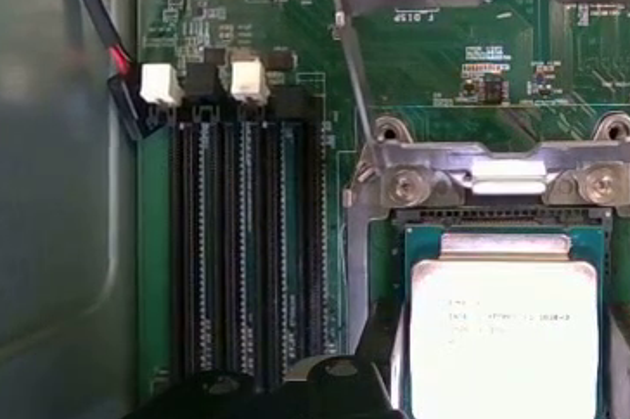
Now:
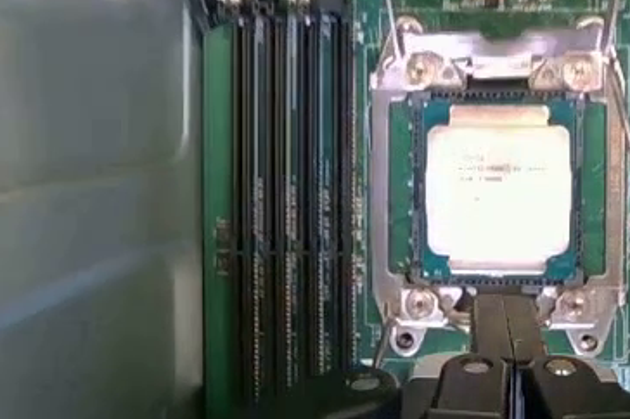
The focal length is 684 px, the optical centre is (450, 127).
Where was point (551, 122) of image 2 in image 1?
[572, 255]
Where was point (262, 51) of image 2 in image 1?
[208, 159]
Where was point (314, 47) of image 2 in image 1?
[273, 155]
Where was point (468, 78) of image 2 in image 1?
[466, 193]
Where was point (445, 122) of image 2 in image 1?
[436, 255]
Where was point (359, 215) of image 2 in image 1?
hidden
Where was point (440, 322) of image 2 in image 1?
out of view
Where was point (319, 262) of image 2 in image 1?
out of view
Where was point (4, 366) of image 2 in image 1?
out of view
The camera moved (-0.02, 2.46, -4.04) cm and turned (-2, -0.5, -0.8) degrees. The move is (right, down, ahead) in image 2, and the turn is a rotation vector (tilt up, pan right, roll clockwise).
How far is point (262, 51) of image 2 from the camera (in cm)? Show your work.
In image 1: (208, 159)
Lens distortion: small
Without the rotation = (208, 159) rotated by (2, 0.5, 0.8) degrees = (215, 132)
Shift in y = 132 - 51 = 81 px
Pixels from centre = 132 - 127 = 5 px
Depth = (focal length · move down - pixels from centre · move ahead) / shift = (684 · 2.46 - 5 · (-4.04)) / 81 = (1682.64 - (-20.2)) / 81 = 1702.84 / 81 = 21.0 cm
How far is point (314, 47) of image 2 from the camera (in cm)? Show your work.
In image 1: (273, 155)
Lens distortion: small
Without the rotation = (273, 155) rotated by (2, 0.5, 0.8) degrees = (279, 129)
Shift in y = 129 - 47 = 82 px
Pixels from centre = 129 - 127 = 2 px
Depth = (focal length · move down - pixels from centre · move ahead) / shift = (684 · 2.46 - 2 · (-4.04)) / 82 = (1682.64 - (-8.08)) / 82 = 1690.72 / 82 = 20.6 cm
